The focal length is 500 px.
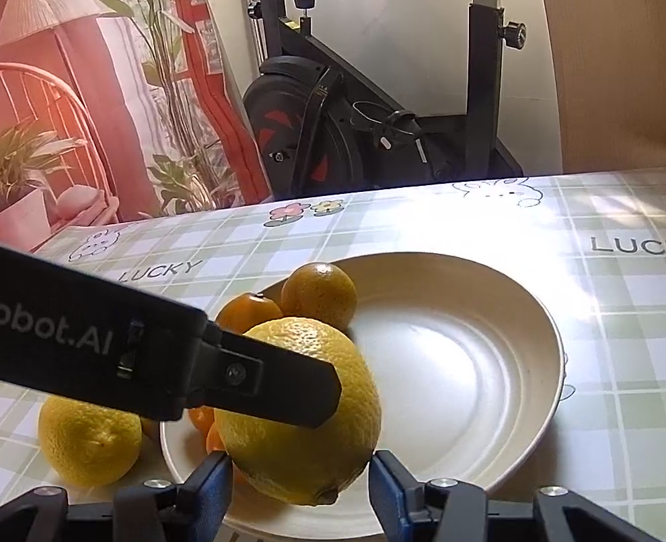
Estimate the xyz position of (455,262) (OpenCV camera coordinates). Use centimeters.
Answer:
(6.8, -0.5, 27.7)

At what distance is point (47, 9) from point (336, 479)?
904 mm

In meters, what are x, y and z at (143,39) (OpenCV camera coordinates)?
(-0.372, -0.485, 0.901)

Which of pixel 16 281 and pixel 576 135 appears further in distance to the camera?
pixel 576 135

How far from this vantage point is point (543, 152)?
1184 mm

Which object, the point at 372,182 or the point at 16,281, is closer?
the point at 16,281

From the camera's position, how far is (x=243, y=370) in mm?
108

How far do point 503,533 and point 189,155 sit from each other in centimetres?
110.4

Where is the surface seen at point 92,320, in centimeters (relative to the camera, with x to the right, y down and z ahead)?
(-4.0, 0.7, 7.7)

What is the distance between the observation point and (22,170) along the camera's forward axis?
686mm

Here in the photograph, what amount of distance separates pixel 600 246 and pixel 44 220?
768 mm

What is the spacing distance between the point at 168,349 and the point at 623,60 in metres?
0.536

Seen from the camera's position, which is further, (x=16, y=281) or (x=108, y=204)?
(x=108, y=204)

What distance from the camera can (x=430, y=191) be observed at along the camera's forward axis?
17.40 inches

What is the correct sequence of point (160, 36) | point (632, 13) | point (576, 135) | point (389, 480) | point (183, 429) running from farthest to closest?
point (160, 36) → point (576, 135) → point (632, 13) → point (183, 429) → point (389, 480)

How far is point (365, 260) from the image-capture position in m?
0.304

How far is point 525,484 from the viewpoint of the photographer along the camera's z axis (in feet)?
0.576

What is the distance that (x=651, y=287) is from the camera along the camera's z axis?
0.256 m

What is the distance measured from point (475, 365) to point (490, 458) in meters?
0.061

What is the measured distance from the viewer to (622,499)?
15.6 centimetres

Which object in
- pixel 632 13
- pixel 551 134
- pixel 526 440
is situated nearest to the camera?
pixel 526 440

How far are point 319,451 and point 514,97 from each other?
4.020ft

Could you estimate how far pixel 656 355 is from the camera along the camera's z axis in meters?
0.212
